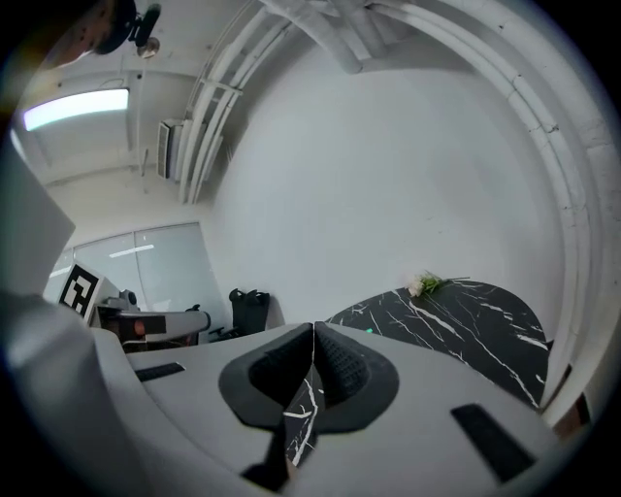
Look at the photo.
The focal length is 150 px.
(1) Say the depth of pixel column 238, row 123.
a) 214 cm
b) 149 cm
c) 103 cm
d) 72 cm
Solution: b
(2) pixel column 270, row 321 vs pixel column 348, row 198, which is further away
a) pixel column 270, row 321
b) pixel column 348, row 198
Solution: a
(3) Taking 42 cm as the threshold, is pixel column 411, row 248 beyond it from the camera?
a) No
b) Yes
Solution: b
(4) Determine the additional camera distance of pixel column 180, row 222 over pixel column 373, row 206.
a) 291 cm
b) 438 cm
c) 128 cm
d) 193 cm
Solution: c
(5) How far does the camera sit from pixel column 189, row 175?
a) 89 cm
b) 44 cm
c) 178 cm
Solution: c
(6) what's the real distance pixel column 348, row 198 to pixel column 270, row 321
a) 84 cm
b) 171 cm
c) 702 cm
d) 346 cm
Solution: b
